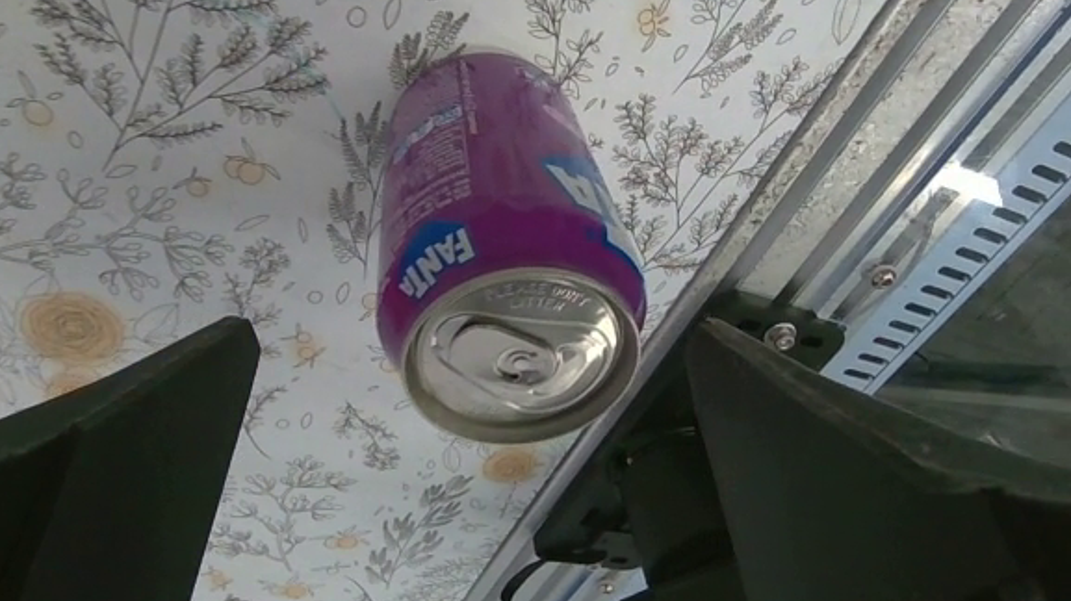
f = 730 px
Input: For my lab report, what is the width of the purple Fanta can at pixel 513,303?
Output: About 59 millimetres.
